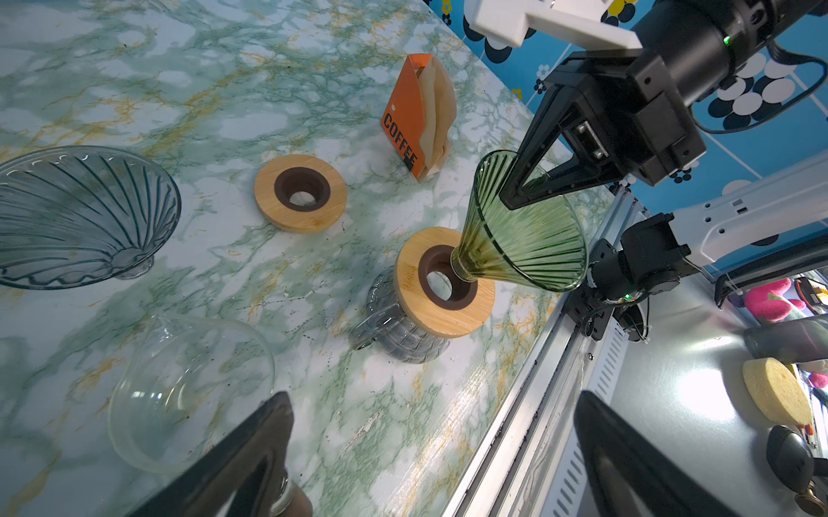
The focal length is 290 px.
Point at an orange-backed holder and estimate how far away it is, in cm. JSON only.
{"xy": [421, 110], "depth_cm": 39.2}
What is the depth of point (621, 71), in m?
0.151
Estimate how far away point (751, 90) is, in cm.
49.7
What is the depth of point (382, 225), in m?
0.393
